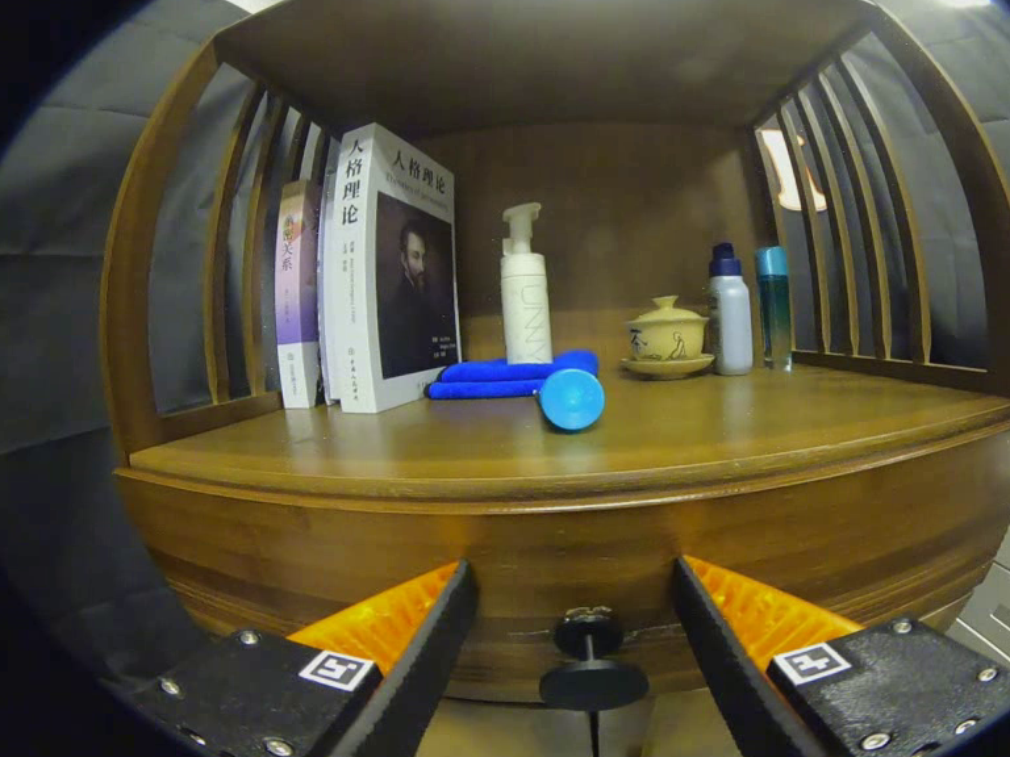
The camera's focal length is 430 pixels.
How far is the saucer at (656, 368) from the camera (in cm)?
39.2
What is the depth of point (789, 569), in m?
0.140
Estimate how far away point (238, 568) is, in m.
0.142
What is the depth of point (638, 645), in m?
0.141
